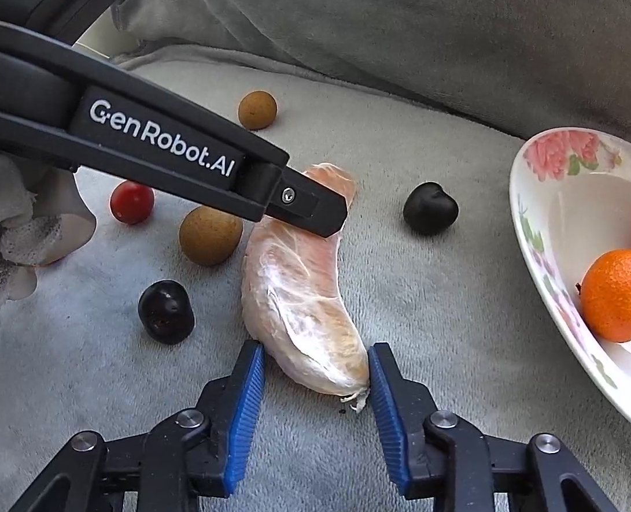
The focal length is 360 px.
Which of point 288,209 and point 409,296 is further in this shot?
point 409,296

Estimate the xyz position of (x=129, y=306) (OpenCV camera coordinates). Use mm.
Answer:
(-84, 23, 145)

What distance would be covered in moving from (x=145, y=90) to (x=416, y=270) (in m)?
0.12

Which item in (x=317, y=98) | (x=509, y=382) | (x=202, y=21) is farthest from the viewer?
(x=202, y=21)

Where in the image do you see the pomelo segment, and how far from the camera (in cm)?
(305,296), 12.1 cm

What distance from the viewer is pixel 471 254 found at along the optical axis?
0.484 ft

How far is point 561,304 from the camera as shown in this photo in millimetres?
98

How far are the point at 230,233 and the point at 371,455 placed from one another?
0.10 m

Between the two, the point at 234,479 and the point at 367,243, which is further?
the point at 367,243

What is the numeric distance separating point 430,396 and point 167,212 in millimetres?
157

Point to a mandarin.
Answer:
(620,296)

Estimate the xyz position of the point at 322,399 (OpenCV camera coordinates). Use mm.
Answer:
(2, 49, 116)

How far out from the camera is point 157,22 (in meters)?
0.30

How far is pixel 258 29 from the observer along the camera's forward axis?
0.25 meters

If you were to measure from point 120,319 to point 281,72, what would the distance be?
0.792ft

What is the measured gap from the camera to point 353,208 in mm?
170

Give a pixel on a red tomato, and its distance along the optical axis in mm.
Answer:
(132, 201), 168 mm

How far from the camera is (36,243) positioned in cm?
8.6

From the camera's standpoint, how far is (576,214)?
0.14 m

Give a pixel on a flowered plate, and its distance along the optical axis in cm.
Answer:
(576, 197), 14.7 cm

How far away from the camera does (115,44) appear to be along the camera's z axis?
33.7cm
